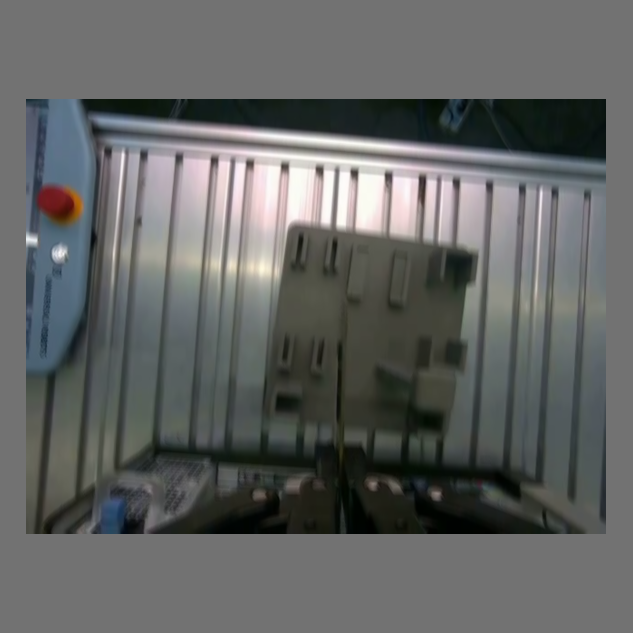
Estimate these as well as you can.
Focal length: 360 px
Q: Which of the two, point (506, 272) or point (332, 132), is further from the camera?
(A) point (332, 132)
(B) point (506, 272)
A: (A) point (332, 132)
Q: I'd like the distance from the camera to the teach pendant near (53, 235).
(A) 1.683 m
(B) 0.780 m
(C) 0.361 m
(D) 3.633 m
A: (C) 0.361 m
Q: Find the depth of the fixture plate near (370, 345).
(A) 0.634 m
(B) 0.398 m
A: (B) 0.398 m
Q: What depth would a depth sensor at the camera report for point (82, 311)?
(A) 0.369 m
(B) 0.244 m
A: (A) 0.369 m
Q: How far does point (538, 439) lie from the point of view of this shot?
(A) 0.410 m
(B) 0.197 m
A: (A) 0.410 m
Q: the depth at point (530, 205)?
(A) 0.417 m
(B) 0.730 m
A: (A) 0.417 m
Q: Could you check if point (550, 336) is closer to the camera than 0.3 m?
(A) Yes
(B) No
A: (B) No
